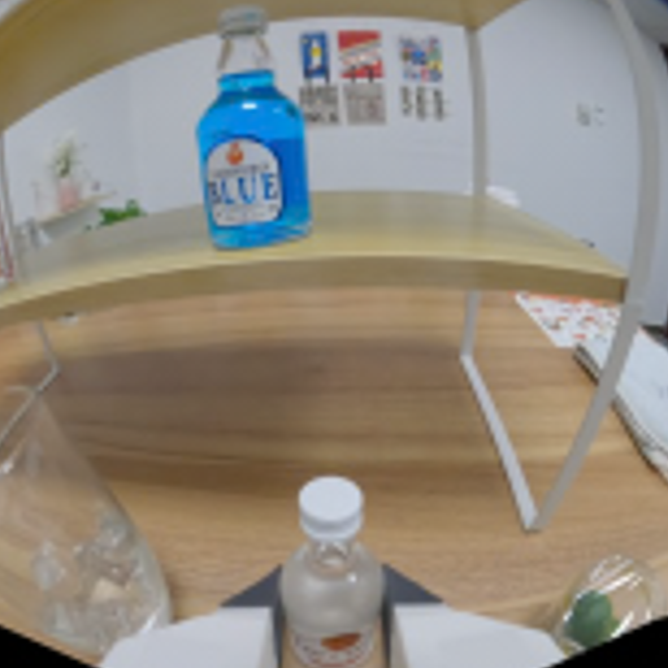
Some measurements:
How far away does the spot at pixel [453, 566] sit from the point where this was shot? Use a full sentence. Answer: The picture puts the spot at pixel [453, 566] at a depth of 6.8 in.
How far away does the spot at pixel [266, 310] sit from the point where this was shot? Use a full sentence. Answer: The picture puts the spot at pixel [266, 310] at a depth of 19.0 in.
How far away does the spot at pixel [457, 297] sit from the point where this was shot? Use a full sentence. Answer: The picture puts the spot at pixel [457, 297] at a depth of 19.9 in.
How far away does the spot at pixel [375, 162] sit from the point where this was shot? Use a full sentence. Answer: The picture puts the spot at pixel [375, 162] at a depth of 68.7 in.
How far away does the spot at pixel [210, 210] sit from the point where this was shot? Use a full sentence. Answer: The picture puts the spot at pixel [210, 210] at a depth of 5.0 in.
